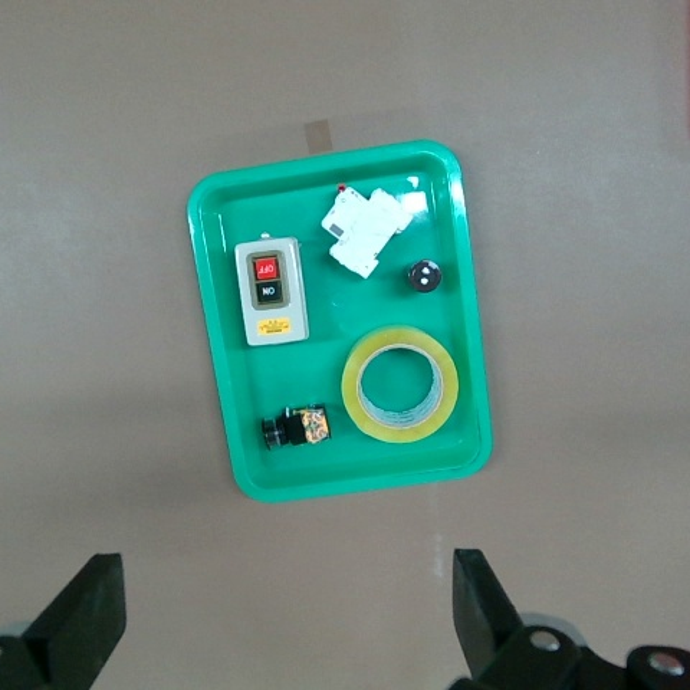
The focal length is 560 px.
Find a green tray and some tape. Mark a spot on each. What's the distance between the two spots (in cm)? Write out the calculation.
Green tray: at (214, 288), depth ≈ 54.1 cm
Tape: at (400, 384), depth ≈ 57.8 cm
Gap in the image plane ≈ 20.8 cm
Depth gap = 57.8 - 54.1 = 3.7 cm
Straight-line distance = √(gap in the image plane² + depth gap²) = √(20.8² + 3.7²) = 21.1 cm
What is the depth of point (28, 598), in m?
0.63
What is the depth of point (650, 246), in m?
0.55
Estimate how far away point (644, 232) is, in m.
0.55
